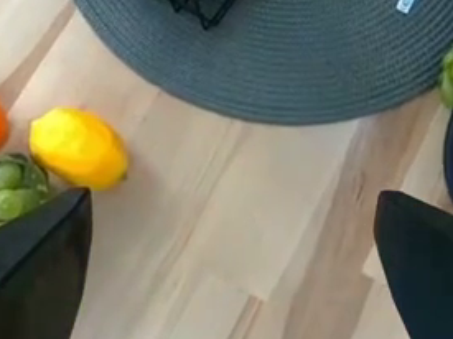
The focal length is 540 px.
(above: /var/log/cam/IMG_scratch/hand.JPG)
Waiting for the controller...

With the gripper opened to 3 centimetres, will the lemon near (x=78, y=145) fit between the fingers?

no

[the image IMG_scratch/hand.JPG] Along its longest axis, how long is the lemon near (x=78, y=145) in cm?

6.9

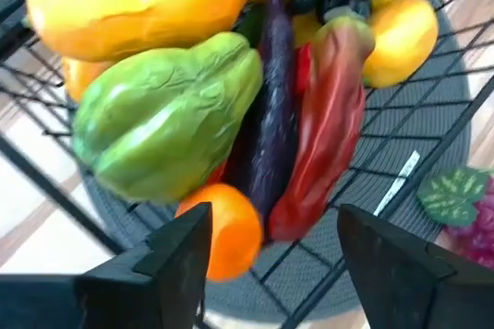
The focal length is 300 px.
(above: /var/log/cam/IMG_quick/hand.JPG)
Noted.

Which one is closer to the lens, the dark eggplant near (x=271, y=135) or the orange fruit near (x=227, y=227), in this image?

orange fruit

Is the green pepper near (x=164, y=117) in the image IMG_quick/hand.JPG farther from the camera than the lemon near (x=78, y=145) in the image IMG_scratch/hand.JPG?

no

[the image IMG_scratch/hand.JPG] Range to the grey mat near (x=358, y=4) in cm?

39.4

